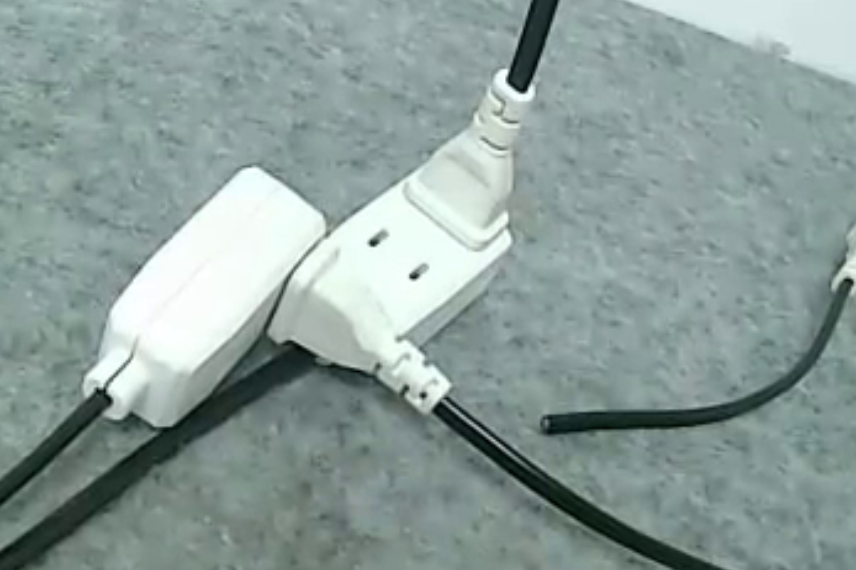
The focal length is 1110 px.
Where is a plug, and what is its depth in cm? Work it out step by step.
Position in the image: (193, 307)
Opposite edges: (106, 413), (292, 192)
Size in the image = sqrt((292 - 106)**2 + (413 - 192)**2) = 289 px
Real size ~ 5.7 cm
Depth = focal length * real size / size in the image = 1110 * 5.7 / 289 = 21.9 cm
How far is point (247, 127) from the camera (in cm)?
29.2
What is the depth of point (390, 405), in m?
0.246
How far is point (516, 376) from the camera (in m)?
0.266
